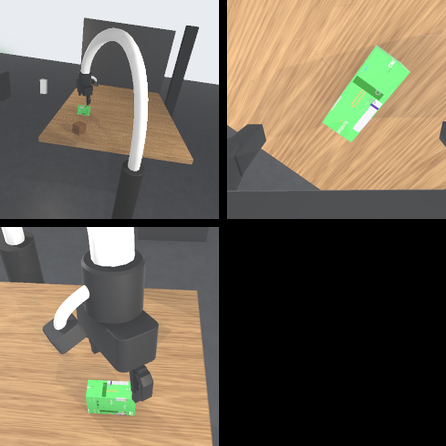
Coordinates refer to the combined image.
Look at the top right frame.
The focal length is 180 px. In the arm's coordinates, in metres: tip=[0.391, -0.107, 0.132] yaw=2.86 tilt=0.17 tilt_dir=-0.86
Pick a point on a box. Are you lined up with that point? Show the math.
Box: at (366, 93)
Where the gripper would land: (358, 106)
Offset right in the image ~ 0.005 m
Offset up in the image ~ 0.011 m
Image right, in the arm's axes = (cos(yaw), sin(yaw)) = (cos(2.86), sin(2.86)) = (-0.961, 0.278)
Image up, in the arm's axes = (-sin(yaw), cos(yaw)) = (-0.278, -0.961)
Move = offset right * image right + offset up * image up = 0.005 * (-0.961, 0.278) + 0.011 * (-0.278, -0.961) = (-0.008, -0.009) m
Goal = tip + move = (0.391, -0.107) + (-0.008, -0.009) = (0.383, -0.116) m
Distance to move = sqrt((-0.008)**2 + (-0.009)**2) = 0.012 m
Lined up (within 0.02 m)? 0.012 < 0.02, so yes
